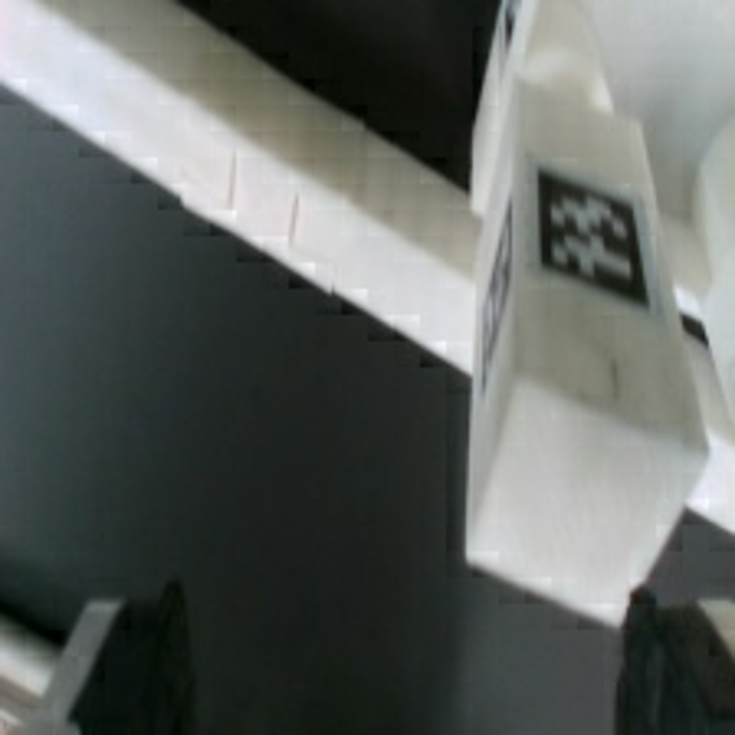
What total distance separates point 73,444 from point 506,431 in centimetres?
25.1

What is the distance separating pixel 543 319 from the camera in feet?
0.286

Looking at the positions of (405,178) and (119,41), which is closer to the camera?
(119,41)

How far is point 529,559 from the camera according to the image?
0.310 ft

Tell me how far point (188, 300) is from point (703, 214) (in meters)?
0.190

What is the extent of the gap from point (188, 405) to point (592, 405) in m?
0.202

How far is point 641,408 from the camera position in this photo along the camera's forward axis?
0.082 metres

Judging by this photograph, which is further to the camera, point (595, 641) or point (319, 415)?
point (595, 641)

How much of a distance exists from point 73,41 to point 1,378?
0.151 metres

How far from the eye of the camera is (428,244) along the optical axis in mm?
165

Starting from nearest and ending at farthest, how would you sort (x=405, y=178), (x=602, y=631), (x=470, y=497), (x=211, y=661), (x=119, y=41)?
(x=470, y=497) → (x=119, y=41) → (x=405, y=178) → (x=602, y=631) → (x=211, y=661)

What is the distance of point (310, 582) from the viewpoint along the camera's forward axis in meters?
0.277

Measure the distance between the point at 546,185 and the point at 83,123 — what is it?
0.451ft

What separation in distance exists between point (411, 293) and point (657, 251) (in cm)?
8.0

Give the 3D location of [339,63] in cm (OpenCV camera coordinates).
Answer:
(-1.1, -5.6, 17.5)

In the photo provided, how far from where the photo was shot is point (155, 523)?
0.278 metres

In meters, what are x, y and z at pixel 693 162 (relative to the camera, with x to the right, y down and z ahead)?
(0.105, -0.036, 0.169)

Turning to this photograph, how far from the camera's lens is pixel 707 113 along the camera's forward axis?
16.3cm

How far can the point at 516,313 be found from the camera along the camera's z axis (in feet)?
0.286

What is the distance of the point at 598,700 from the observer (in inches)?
10.89

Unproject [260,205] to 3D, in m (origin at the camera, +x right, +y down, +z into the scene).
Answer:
(-0.035, -0.028, 0.163)

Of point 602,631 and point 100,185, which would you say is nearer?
point 100,185

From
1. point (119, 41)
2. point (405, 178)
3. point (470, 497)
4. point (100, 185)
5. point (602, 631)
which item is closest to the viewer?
point (470, 497)
